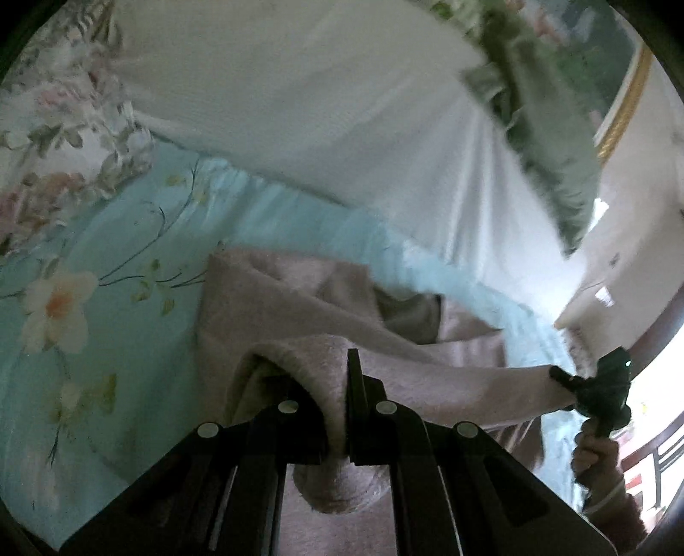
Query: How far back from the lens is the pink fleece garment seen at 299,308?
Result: It's about 24.5 centimetres away.
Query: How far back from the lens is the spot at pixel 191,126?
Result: It's about 27.4 centimetres away.
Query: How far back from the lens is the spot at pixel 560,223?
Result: It's about 50.4 centimetres away.
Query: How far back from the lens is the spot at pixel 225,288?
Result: It's about 22.6 centimetres away.
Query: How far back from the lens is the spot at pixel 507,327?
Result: It's about 50.2 centimetres away.
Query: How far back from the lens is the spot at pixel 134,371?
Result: It's about 15.3 centimetres away.
